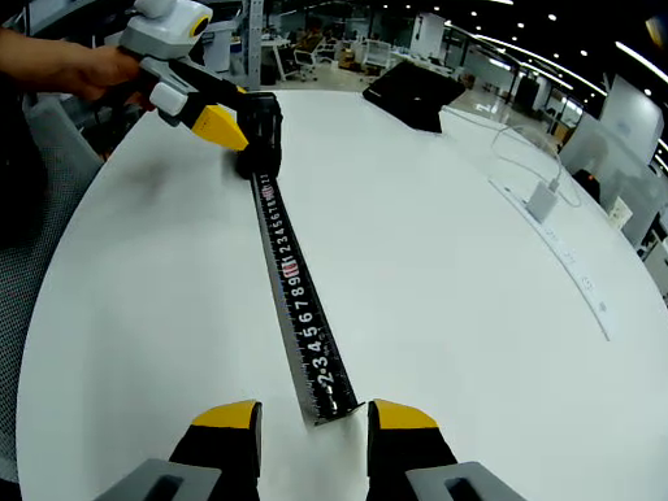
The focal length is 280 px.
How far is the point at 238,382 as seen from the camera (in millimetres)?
137

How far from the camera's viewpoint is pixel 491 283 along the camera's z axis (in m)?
0.223

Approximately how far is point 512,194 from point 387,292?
1.069ft

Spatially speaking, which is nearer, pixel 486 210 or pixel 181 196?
pixel 181 196

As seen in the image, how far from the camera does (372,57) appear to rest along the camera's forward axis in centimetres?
376.7

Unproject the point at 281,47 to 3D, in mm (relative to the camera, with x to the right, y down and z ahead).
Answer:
(-692, -2957, 3133)

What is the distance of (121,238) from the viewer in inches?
7.77

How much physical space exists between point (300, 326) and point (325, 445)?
0.071 meters

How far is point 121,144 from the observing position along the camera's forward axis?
33.9 centimetres

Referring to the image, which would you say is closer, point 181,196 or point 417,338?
point 417,338

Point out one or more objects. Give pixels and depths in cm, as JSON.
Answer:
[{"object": "blade", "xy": [293, 287], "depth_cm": 17.7}]

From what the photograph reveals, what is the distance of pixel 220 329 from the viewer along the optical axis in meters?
0.158

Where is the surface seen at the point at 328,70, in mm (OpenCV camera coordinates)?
(-48, -3224, 4170)

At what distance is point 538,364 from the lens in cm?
16.9

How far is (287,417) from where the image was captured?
0.128 m

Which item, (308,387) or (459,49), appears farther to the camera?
(459,49)

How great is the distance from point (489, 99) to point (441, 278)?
5.756 metres

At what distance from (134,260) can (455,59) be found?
6.104 m
